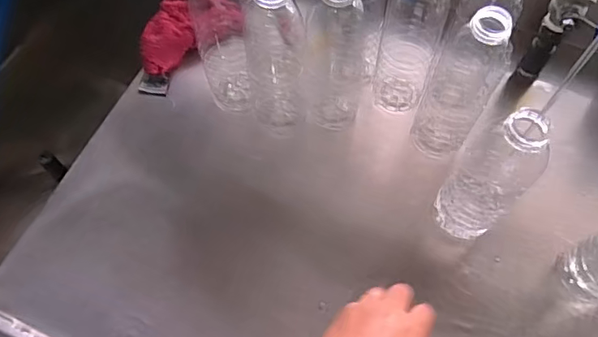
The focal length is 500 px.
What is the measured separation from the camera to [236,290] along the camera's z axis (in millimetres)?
535

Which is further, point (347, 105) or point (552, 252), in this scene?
point (347, 105)

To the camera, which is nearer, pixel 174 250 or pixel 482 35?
pixel 482 35

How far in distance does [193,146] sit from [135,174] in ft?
0.231

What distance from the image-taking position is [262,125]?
60.0cm

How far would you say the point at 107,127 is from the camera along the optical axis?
0.598 m

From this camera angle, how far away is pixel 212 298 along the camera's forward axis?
53.1 cm

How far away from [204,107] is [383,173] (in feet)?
0.801

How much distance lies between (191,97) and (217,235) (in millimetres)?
183

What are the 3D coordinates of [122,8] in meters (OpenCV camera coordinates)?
(-0.350, -0.318, 0.989)

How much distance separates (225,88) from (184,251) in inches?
8.06

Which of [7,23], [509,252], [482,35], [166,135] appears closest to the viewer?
[482,35]

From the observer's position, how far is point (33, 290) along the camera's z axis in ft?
1.747

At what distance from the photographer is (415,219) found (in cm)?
66.0

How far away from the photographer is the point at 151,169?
1.871 feet

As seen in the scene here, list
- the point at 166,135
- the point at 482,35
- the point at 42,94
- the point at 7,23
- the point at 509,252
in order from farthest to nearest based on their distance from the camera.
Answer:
1. the point at 42,94
2. the point at 7,23
3. the point at 166,135
4. the point at 509,252
5. the point at 482,35

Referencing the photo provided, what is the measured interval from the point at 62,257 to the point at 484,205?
443 millimetres

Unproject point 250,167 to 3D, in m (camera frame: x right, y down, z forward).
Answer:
(-0.055, -0.002, 0.573)

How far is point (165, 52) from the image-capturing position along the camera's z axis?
626mm

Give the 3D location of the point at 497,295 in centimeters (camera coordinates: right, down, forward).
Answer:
(20.5, 13.0, 51.6)

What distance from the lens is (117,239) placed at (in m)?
0.550

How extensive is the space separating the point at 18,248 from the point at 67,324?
10.2 centimetres
